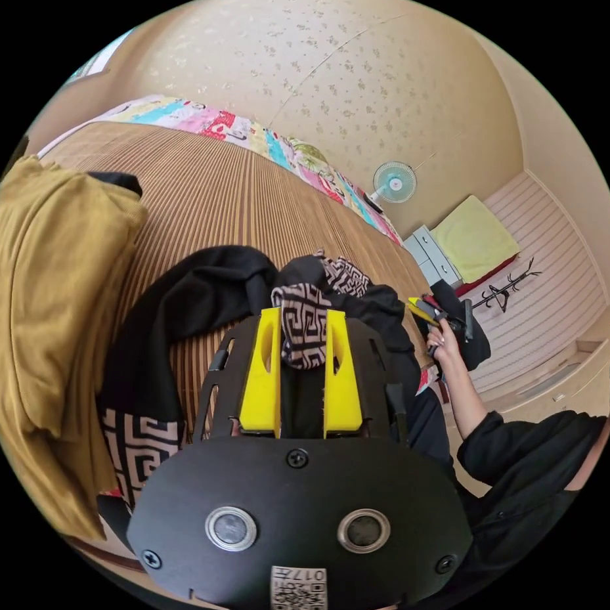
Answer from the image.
Query: Is the surface at <331, 475> more in the foreground than the surface at <286, 191>?
Result: Yep.
Query: closer to camera: the surface at <235, 391> or the surface at <329, 196>?
Result: The surface at <235, 391>.
Query: The surface at <282, 261> is how far from the camera?
Result: 15.4 inches.
Query: Can you tell me whether the surface at <290, 452> or the surface at <298, 390> is closer to the camera?
Result: The surface at <290, 452>.
Query: Judging from the image, how far is the surface at <235, 391> from the surface at <329, 196>?
Result: 40.0 inches.
